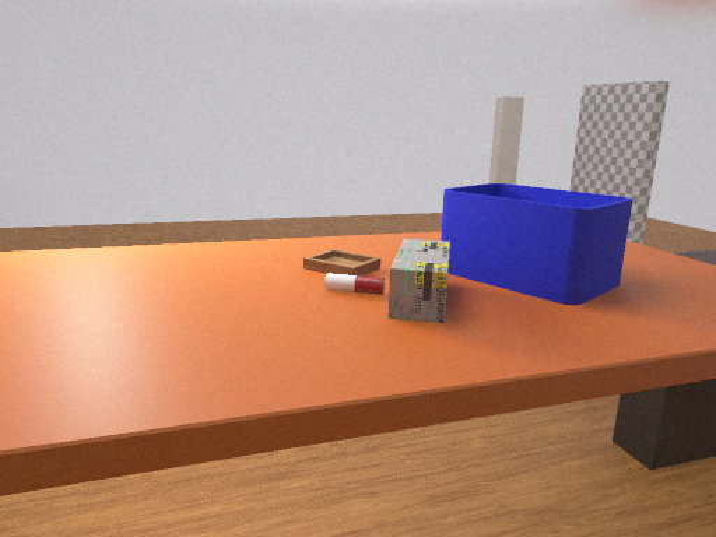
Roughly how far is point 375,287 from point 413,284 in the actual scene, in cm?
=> 8.3
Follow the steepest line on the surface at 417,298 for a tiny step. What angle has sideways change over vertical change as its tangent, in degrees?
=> 0
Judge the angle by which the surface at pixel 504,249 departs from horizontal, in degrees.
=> 90
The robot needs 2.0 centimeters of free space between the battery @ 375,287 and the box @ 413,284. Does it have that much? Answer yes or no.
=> No
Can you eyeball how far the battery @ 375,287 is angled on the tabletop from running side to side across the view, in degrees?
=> 13
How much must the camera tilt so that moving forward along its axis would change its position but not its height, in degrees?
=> 16
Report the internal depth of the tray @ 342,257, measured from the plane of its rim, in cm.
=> 0.8
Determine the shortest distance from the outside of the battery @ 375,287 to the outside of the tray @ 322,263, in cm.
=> 3.5
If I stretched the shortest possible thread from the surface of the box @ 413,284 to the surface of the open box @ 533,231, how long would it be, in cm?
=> 3.2
